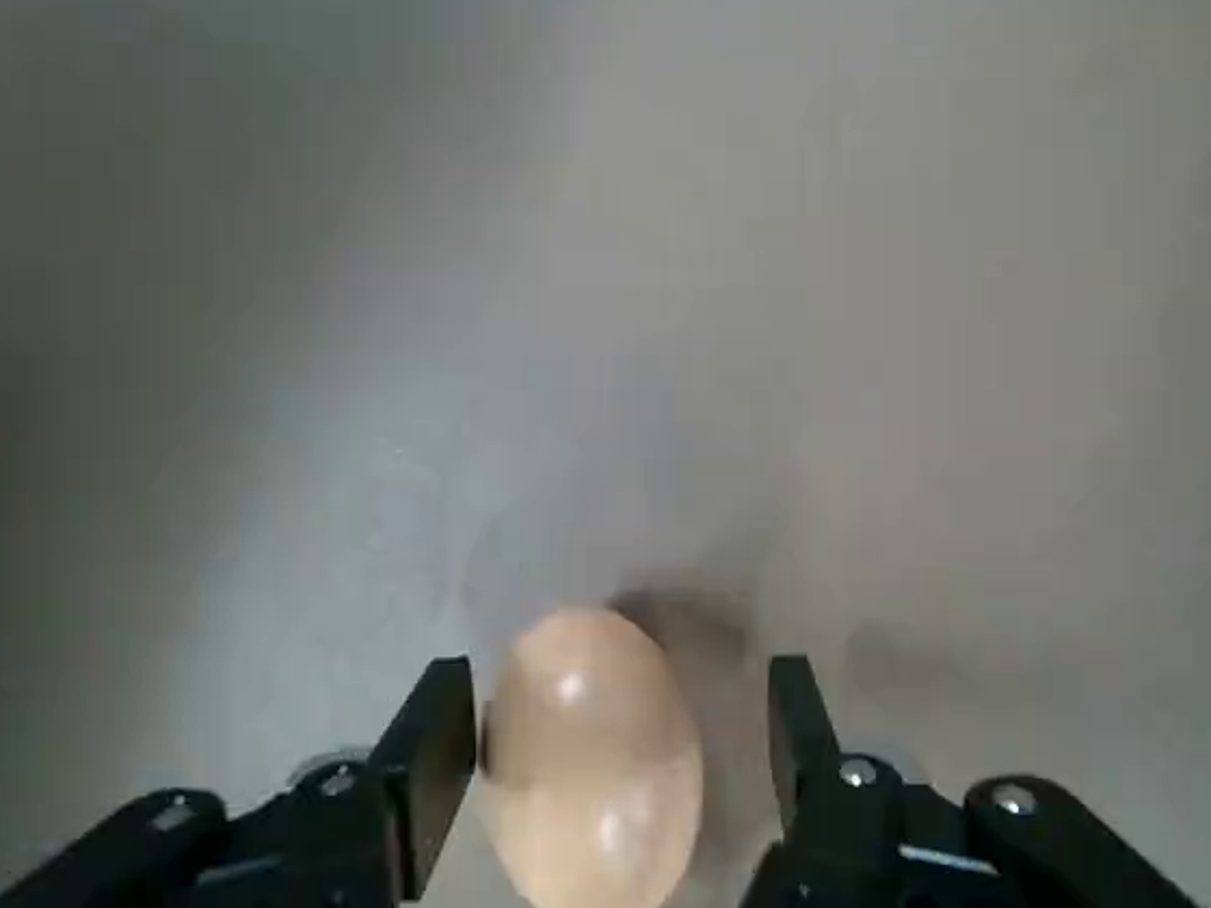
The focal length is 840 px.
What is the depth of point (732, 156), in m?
0.188
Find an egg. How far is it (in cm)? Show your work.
Position in the image: (593, 744)
Edge pixels: (483, 757), (701, 757)
Apparent size = 701 - 483 = 218 px
Physical size ≈ 3.9 cm
Depth = focal length * physical size / apparent size = 840 * 3.9 / 218 = 15.0 cm
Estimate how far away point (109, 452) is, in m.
0.218
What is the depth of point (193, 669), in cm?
20.7
